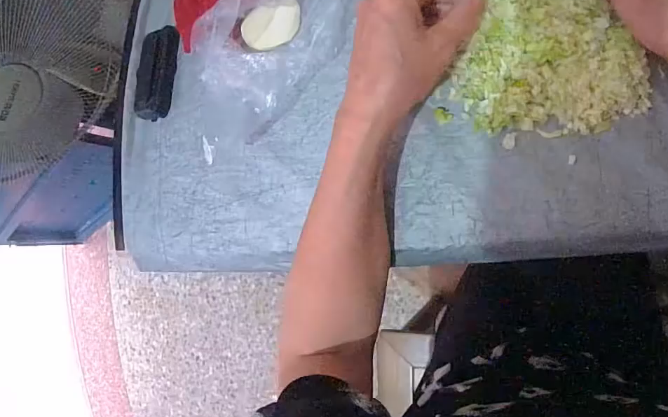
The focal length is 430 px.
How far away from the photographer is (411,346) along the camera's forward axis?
2.153 feet

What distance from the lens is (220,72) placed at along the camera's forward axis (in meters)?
0.38

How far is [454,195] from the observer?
34.7 centimetres

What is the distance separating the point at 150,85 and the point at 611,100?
47.7 centimetres

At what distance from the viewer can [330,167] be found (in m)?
0.31

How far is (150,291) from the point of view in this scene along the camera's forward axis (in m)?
1.42

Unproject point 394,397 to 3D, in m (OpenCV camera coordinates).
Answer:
(0.086, 0.309, 0.651)

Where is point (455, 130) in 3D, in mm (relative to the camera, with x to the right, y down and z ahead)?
(100, -66, 348)

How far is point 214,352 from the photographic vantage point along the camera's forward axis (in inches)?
52.66

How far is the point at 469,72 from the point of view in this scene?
1.094 ft

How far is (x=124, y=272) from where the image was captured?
1.47 metres

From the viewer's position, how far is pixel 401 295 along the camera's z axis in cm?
108.8

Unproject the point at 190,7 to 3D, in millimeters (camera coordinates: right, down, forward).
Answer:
(-164, -206, 407)
